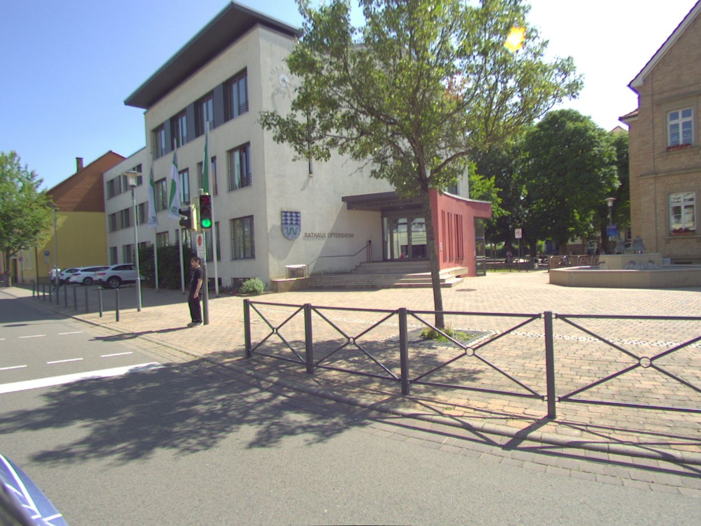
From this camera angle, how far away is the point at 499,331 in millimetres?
8148

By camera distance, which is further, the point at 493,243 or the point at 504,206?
the point at 493,243

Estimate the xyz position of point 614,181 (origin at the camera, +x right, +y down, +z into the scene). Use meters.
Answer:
(23.50, -7.04, 38.19)

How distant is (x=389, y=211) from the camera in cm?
2357

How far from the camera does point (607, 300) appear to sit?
38.4ft

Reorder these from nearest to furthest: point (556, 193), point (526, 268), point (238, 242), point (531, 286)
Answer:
point (531, 286), point (238, 242), point (526, 268), point (556, 193)

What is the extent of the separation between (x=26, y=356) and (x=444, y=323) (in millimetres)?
7823

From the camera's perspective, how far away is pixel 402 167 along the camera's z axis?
7.50m

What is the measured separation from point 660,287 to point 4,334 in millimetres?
19494

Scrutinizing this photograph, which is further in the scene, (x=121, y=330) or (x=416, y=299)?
(x=416, y=299)

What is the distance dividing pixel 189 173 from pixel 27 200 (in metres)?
23.8

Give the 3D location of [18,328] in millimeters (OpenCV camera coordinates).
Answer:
(-9036, 1745, 12217)

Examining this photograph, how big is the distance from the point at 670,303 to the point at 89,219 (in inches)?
1951

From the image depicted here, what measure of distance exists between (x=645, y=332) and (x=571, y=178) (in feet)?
106

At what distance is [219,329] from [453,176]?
6.19m

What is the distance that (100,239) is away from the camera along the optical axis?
1822 inches

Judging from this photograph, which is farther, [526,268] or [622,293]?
[526,268]

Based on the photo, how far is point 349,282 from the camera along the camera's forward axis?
63.3 feet

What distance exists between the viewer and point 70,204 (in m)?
44.6

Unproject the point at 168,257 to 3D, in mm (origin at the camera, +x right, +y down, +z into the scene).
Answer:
(-9436, -275, 22968)

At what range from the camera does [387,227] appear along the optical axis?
24180 mm

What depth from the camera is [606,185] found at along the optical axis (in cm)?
3842

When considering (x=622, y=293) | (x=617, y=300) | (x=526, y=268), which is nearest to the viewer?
(x=617, y=300)
